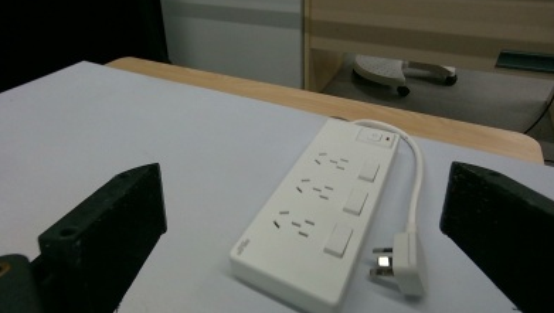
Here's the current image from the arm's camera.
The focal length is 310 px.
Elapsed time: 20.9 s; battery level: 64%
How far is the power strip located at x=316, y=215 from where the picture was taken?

25 cm

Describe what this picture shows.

A power strip with its cord and plug lies on a pale tabletop between two dark gripper fingers, with office furniture and a wheeled chair base behind.

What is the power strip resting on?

the table

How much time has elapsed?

20.9 seconds have elapsed.

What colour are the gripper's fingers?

black

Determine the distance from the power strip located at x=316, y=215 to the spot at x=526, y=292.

19 cm

